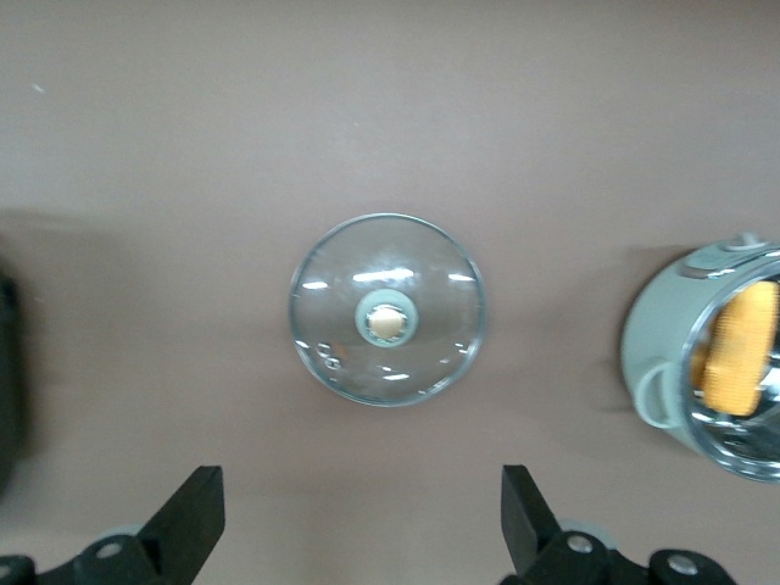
The corn is at a depth of 0.505 metres.
From the image, the width of the lid is estimated at 0.237 metres.
